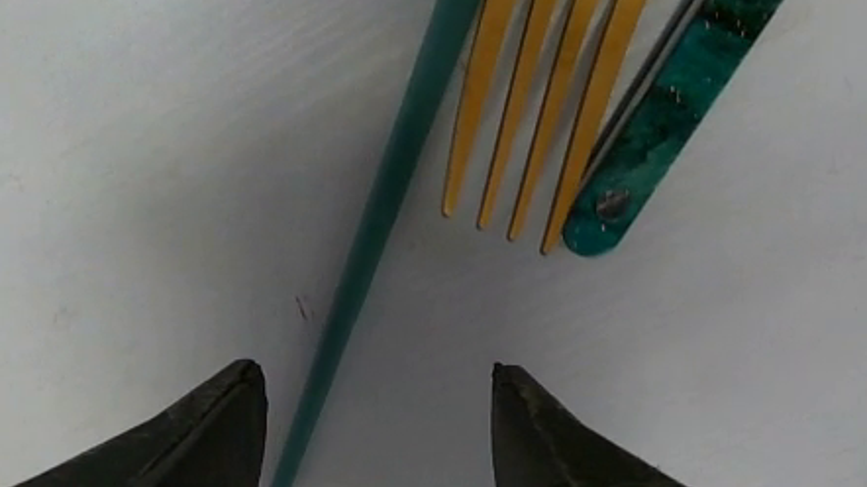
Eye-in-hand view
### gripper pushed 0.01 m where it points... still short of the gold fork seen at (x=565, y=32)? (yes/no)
yes

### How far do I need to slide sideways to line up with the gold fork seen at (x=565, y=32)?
3.3 cm right

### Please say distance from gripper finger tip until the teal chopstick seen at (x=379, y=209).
3.3 cm

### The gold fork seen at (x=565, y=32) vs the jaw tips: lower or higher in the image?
higher

